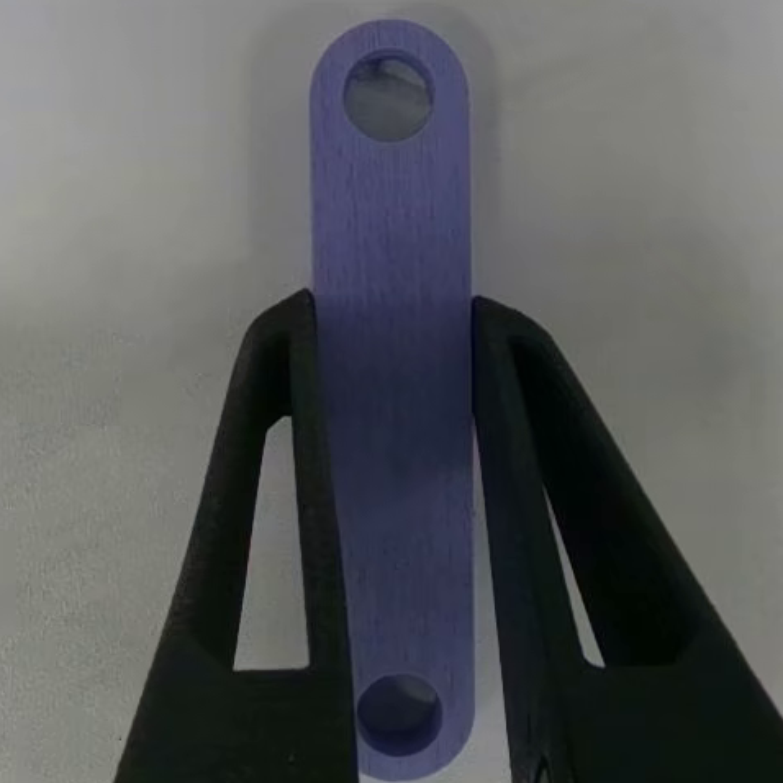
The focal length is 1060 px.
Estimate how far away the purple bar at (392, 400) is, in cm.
11.5
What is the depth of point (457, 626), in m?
0.12
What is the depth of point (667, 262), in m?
0.12
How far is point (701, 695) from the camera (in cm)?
7.4
